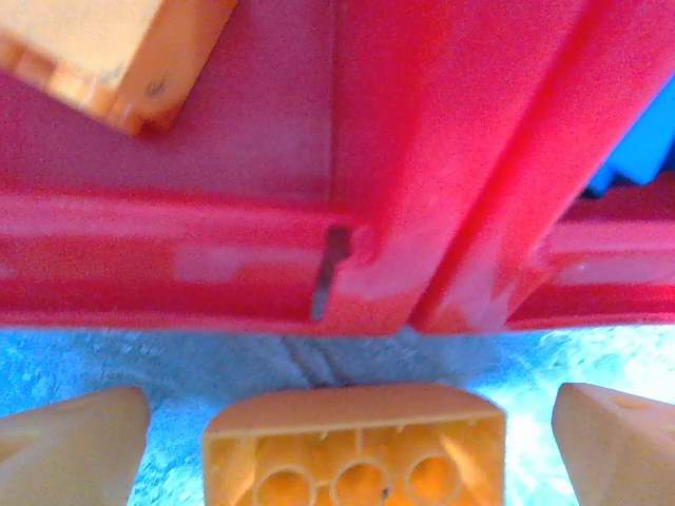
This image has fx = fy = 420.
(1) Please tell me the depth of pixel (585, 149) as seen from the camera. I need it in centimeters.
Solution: 4.3
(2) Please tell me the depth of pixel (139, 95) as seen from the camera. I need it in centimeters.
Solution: 7.3
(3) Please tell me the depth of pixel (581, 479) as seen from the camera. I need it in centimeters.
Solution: 8.3
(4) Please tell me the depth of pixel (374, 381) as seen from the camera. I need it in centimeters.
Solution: 10.8
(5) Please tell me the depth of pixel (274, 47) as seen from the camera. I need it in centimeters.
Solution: 9.8
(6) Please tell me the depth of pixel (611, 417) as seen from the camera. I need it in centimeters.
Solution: 7.3
